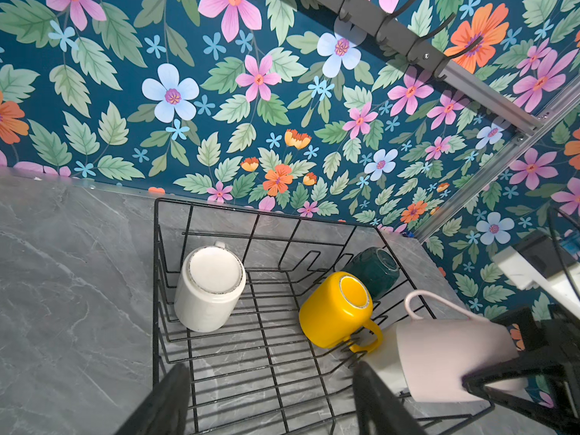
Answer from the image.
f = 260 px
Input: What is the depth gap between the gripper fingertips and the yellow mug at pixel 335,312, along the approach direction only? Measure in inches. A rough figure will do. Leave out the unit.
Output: 8
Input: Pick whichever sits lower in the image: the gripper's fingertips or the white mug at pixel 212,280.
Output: the gripper's fingertips
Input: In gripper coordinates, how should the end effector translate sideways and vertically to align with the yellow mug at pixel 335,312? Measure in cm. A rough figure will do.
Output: right by 8; down by 18
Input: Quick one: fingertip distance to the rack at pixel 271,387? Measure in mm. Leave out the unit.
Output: 301
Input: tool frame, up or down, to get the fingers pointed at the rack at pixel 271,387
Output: down
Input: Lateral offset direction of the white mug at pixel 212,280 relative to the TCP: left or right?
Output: left
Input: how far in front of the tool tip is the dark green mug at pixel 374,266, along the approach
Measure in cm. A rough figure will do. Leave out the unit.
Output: 30
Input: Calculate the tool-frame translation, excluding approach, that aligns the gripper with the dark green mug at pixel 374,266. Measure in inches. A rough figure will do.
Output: right by 7; down by 6
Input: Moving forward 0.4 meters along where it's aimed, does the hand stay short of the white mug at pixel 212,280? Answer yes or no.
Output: no
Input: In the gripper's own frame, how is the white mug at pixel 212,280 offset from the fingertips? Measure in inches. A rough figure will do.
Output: left by 3; down by 4; forward by 8
